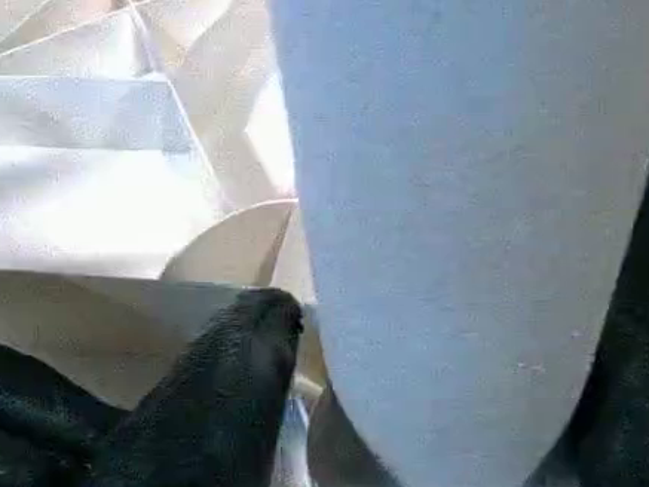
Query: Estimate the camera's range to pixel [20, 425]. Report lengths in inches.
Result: 6.6 inches
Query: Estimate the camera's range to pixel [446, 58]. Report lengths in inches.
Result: 1.8 inches
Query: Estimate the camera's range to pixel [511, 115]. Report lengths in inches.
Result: 1.8 inches
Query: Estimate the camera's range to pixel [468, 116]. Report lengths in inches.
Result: 1.8 inches
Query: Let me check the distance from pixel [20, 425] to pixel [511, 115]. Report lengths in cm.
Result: 16.9 centimeters
